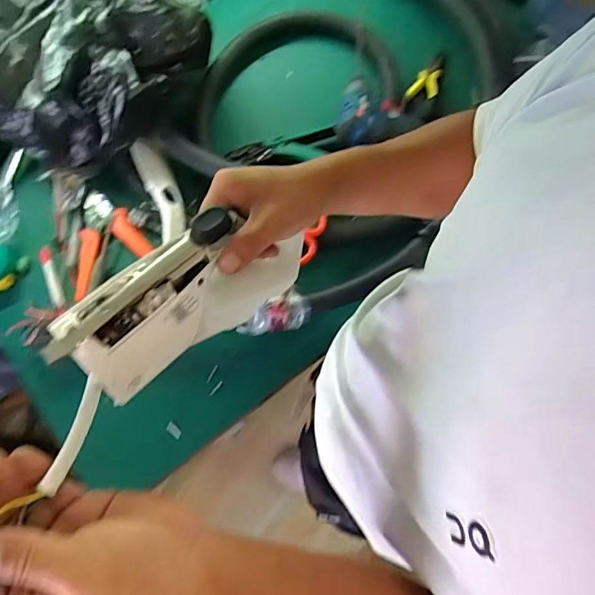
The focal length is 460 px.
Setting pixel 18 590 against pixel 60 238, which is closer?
pixel 18 590

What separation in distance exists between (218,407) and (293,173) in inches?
15.49

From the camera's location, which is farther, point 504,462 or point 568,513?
point 504,462

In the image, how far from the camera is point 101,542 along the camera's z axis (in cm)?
24.1

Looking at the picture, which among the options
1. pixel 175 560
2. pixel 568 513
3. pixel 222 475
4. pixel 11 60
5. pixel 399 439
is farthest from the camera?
pixel 222 475

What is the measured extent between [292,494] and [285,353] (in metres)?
0.87

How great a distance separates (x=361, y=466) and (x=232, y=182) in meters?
0.27

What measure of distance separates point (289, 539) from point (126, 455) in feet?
2.96

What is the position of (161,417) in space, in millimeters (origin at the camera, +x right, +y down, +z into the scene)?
(-183, 162, 620)

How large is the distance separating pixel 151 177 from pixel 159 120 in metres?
0.09

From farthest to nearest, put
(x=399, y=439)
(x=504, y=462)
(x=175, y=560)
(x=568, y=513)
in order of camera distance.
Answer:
(x=399, y=439) > (x=175, y=560) > (x=504, y=462) > (x=568, y=513)

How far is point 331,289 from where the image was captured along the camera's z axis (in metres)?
0.63

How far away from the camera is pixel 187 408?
63.6 centimetres

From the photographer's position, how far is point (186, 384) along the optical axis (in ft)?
2.08

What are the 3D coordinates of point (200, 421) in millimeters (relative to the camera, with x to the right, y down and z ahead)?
(-135, 173, 642)

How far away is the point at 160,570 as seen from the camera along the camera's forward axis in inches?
9.65

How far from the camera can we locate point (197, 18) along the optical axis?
0.67m

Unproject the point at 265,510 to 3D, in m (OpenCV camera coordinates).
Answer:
(-0.095, 0.620, 1.338)

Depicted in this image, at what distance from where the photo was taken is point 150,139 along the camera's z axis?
73.0 centimetres

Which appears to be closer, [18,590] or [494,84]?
[18,590]

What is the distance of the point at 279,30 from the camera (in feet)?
2.54

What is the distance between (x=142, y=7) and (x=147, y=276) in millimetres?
484

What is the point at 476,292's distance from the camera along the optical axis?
10.30 inches
